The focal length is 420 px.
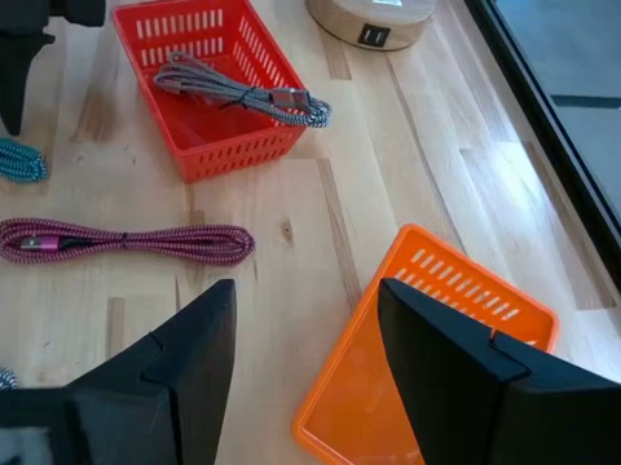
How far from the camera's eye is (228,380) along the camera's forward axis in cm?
9.2

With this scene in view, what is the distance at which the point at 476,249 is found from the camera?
35.7 cm

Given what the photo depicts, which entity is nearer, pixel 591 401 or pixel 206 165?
pixel 591 401

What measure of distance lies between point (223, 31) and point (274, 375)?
0.291m

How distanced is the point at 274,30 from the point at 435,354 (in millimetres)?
416

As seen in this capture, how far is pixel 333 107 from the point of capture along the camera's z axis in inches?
15.47

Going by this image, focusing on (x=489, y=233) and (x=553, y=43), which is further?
(x=553, y=43)

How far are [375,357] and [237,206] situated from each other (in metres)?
0.148

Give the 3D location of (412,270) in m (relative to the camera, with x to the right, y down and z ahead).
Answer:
(0.070, 0.027, 0.301)

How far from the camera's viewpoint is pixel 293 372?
10.77 inches

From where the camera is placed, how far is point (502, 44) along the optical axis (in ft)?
1.588

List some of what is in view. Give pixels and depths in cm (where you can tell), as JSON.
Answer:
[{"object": "grey cable", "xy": [217, 87]}, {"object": "orange basket", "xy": [365, 389], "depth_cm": 28.0}]

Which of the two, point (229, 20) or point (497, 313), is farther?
point (229, 20)

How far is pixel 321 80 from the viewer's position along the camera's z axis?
406mm

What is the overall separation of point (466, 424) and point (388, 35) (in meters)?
0.431

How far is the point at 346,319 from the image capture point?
300 millimetres

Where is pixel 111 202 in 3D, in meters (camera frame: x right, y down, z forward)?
(-0.144, -0.022, 0.295)

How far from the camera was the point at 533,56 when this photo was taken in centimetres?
205.9
